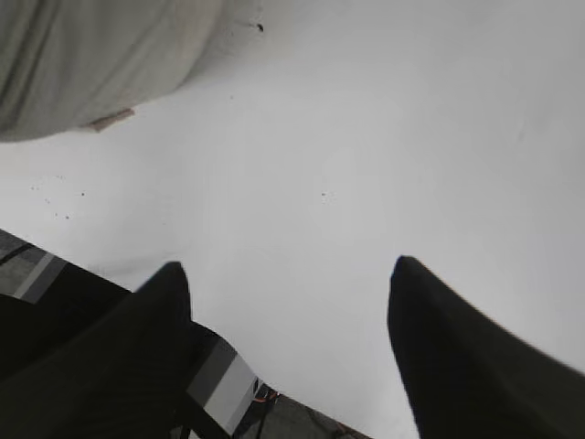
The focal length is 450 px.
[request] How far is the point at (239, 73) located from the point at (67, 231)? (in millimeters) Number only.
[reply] 170
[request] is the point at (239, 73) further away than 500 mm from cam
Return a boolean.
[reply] false
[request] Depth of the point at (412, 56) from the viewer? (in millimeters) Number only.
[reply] 224
